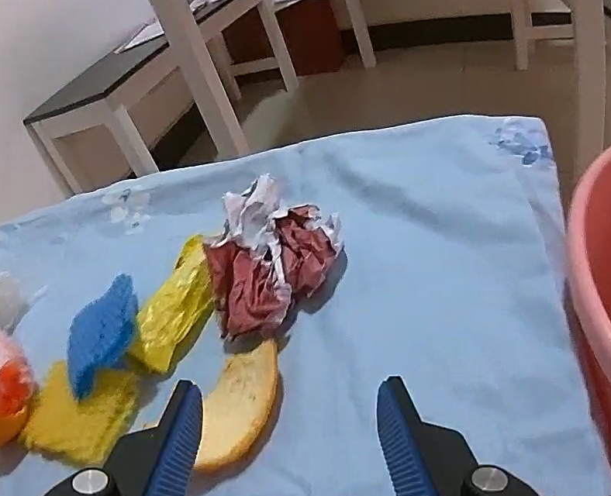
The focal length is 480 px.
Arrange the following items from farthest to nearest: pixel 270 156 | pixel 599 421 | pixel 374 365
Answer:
pixel 270 156, pixel 374 365, pixel 599 421

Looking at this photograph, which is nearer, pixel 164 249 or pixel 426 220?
pixel 426 220

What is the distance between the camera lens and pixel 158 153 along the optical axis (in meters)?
1.497

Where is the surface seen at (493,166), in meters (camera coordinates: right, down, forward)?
(0.111, -0.049, 0.264)

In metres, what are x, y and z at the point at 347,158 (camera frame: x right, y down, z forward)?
(0.028, -0.060, 0.315)

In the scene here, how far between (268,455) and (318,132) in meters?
1.327

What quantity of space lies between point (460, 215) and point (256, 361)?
134 millimetres

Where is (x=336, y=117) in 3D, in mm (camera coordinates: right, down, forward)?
(100, -413, 1472)

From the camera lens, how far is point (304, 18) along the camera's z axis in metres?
1.626

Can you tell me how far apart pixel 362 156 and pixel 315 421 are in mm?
180

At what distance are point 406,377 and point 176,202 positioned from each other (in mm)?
229

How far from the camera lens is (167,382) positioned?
23.8 cm

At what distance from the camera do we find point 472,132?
0.952 ft

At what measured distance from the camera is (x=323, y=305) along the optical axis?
24.5cm

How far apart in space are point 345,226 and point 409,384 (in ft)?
0.375

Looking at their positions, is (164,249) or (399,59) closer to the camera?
(164,249)

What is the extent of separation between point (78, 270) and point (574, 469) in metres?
0.348

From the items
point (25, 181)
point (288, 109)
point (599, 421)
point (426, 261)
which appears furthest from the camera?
point (288, 109)

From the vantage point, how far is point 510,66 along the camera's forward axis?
142.5 centimetres

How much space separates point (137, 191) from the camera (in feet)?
1.201

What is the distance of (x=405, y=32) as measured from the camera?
1.696m

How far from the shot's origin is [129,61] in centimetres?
102.2

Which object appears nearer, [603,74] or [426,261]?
[426,261]
